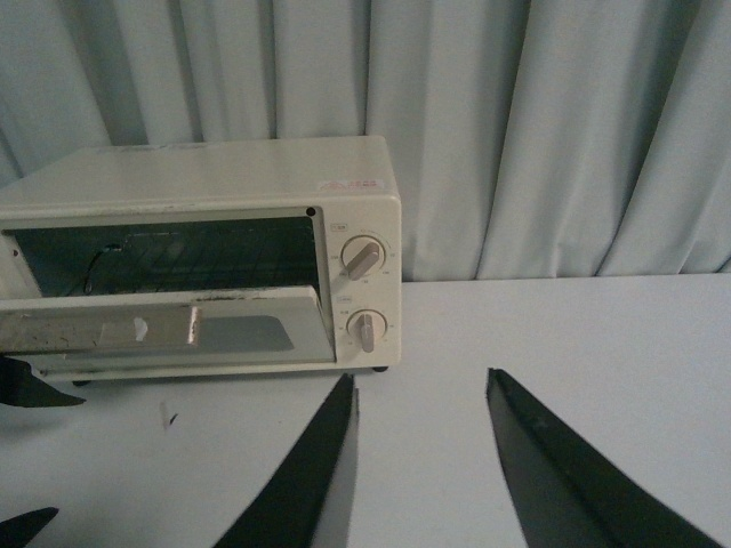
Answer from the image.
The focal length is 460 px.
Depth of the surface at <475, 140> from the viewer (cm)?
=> 52.5
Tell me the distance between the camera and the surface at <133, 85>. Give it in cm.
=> 49.1
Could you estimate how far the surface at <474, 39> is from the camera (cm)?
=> 46.2
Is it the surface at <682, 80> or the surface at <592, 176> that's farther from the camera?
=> surface at <592, 176>
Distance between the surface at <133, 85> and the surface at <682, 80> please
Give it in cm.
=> 58.2
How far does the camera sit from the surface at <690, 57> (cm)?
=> 45.4
